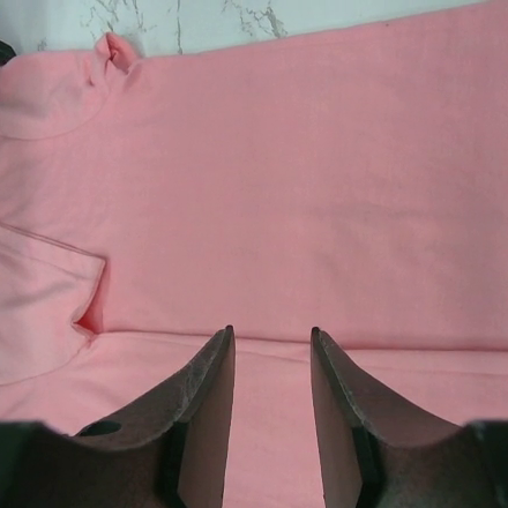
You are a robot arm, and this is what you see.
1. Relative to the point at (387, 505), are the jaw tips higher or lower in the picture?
higher
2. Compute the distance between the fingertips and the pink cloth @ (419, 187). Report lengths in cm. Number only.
14.4
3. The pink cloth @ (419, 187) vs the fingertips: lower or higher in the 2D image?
higher
